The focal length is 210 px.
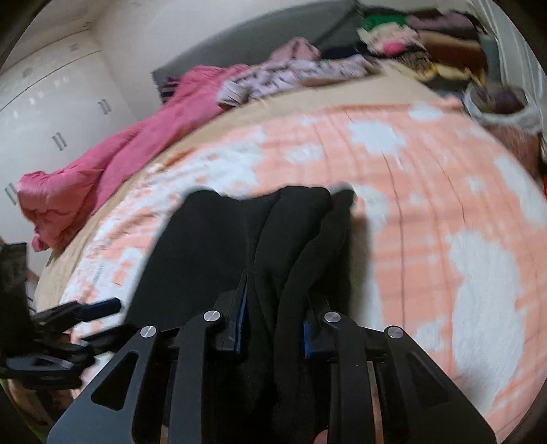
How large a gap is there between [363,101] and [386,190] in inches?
14.51

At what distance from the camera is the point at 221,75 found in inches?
45.02

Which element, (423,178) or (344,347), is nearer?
(344,347)

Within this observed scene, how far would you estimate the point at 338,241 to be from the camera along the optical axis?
12.2 cm

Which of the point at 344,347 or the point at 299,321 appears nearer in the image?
the point at 344,347

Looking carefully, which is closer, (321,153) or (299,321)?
(299,321)

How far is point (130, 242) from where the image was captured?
330 mm

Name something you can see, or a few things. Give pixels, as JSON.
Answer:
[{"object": "black garment", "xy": [204, 246]}]

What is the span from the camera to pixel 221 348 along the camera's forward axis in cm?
6.3

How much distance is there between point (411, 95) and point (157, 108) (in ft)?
8.849

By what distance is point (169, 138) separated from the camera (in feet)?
2.484

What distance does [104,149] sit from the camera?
74.1 centimetres

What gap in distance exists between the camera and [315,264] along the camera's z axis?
0.109 meters

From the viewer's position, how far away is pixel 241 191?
305mm

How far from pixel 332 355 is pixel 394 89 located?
0.683 meters

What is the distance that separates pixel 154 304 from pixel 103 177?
0.931 m

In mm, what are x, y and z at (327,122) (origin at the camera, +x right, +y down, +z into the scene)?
(113, -208, 393)

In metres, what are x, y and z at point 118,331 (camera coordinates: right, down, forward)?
(-0.117, 0.082, 0.110)
